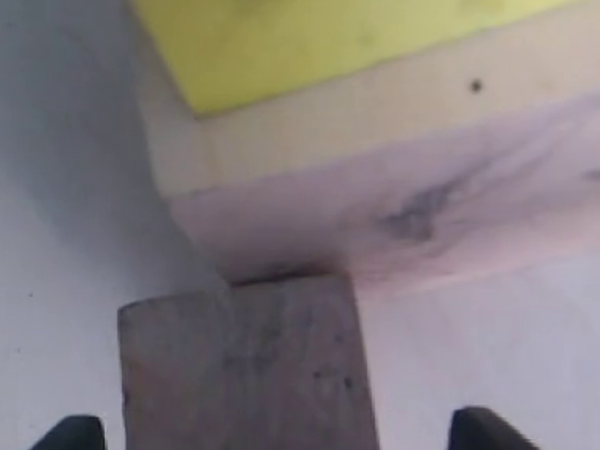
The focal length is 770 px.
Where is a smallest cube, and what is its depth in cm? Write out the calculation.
Location: (250, 432)
Edge pixels: (126, 429), (371, 401)
Size in the image = √((371 − 126)² + (429 − 401)²) = 247 px
Actual size ≈ 3.8 cm
Distance = focal length × actual size / size in the image = 770 × 3.8 / 247 = 11.8 cm
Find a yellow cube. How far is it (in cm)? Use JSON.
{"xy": [261, 3], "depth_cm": 7.1}
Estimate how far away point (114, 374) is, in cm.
16.4
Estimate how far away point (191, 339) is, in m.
0.122
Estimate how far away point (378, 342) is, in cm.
15.7
